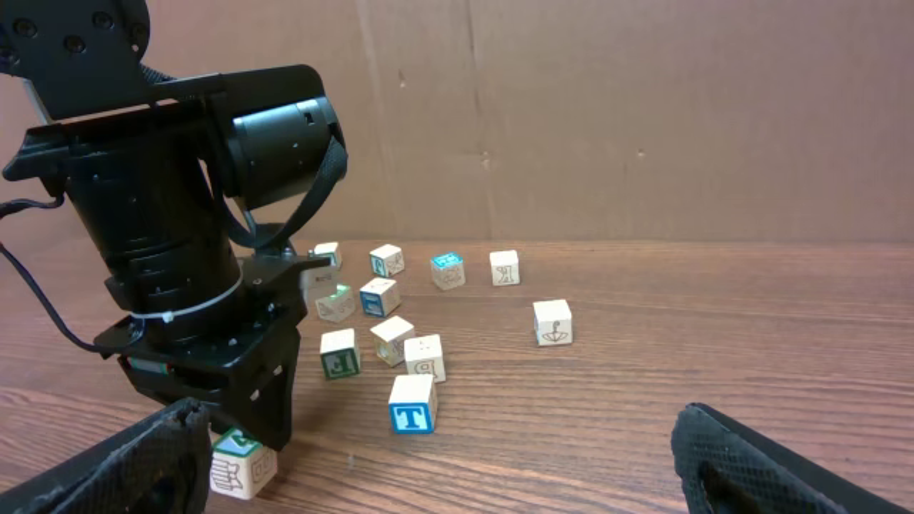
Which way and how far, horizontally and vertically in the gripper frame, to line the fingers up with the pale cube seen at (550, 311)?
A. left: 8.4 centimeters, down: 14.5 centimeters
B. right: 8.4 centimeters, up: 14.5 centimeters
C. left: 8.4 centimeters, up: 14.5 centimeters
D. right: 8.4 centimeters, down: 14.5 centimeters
D. right: 8.4 centimeters, down: 14.5 centimeters
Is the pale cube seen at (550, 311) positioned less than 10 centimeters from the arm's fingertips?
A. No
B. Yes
A. No
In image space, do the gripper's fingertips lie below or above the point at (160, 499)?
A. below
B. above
B. above
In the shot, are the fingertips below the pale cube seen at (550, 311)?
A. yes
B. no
A. yes
